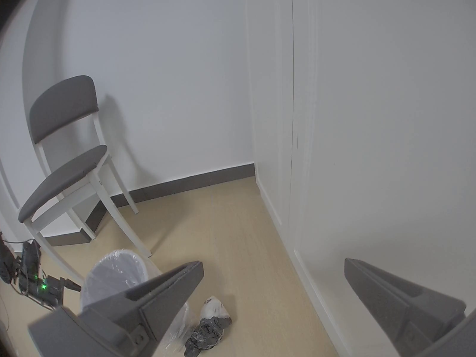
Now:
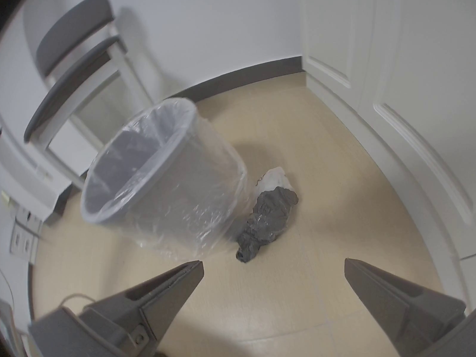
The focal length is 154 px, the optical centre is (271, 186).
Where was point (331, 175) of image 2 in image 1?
[262, 298]
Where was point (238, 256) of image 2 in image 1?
[185, 354]
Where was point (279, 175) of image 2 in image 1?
[217, 305]
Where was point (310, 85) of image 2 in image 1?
[262, 197]
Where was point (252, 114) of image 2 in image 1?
[209, 226]
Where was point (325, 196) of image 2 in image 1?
[255, 316]
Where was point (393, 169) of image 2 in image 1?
[311, 296]
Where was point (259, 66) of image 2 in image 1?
[222, 171]
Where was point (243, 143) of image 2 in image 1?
[197, 258]
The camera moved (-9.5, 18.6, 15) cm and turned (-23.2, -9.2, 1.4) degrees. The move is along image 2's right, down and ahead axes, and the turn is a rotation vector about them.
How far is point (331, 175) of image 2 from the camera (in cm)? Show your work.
In image 1: (262, 298)
Lens distortion: too large to triangulate
Depth ≈ 37.3 cm
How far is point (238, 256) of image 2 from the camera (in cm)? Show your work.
In image 1: (185, 354)
Lens distortion: too large to triangulate
Depth ≈ 26.7 cm
